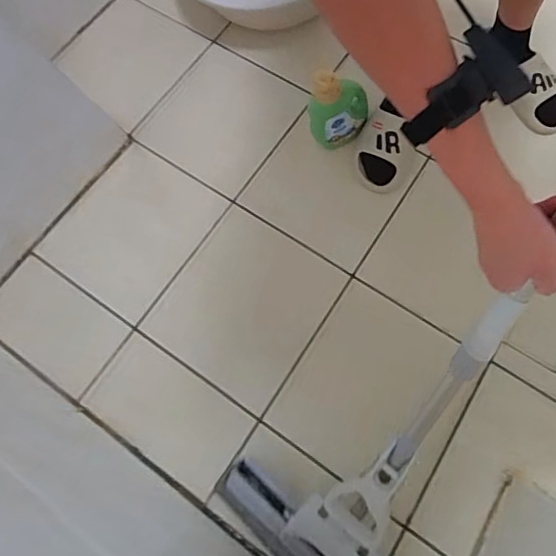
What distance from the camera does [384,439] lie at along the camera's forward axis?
0.926 m

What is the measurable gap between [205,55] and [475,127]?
3.352ft

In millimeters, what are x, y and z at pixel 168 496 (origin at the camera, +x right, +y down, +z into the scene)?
(-169, 362, 1080)

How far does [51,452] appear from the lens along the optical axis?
107.3cm

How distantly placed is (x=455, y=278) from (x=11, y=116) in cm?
91.7

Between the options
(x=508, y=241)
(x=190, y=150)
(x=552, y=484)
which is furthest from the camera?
(x=190, y=150)

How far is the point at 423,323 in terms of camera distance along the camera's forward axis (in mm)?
971

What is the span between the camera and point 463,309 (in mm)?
947

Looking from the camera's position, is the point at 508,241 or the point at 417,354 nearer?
the point at 508,241

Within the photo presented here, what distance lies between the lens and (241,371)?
3.507ft

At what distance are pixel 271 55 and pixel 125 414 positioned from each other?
808 millimetres

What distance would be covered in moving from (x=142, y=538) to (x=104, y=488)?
10.3 cm

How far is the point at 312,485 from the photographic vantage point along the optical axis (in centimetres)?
92.6

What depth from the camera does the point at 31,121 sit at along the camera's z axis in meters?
1.146

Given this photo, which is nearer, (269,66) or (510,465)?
(510,465)

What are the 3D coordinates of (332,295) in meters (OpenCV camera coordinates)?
(0.116, 0.026, 1.049)

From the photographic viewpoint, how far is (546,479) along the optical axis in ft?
2.903

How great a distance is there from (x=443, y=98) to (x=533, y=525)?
790mm

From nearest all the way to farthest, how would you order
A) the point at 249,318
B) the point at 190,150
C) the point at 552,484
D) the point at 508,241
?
1. the point at 508,241
2. the point at 552,484
3. the point at 249,318
4. the point at 190,150

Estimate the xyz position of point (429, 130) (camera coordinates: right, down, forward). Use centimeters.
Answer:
(11.8, -11.5, 38.0)

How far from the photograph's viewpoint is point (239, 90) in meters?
1.213

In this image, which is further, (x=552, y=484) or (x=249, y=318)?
(x=249, y=318)

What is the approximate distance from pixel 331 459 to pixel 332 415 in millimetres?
69
